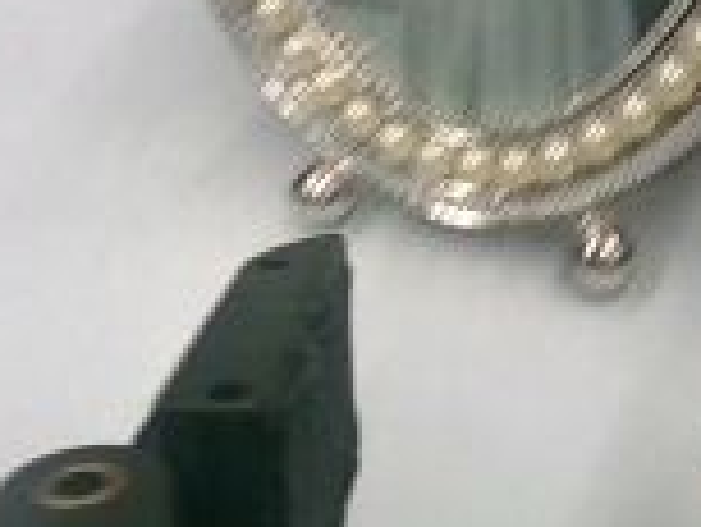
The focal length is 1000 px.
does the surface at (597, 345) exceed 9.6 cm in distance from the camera yes
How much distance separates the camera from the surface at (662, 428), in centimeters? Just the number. 15
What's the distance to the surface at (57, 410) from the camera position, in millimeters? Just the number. 180
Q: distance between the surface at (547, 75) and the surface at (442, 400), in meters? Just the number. 0.06
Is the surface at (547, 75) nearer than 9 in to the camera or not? yes
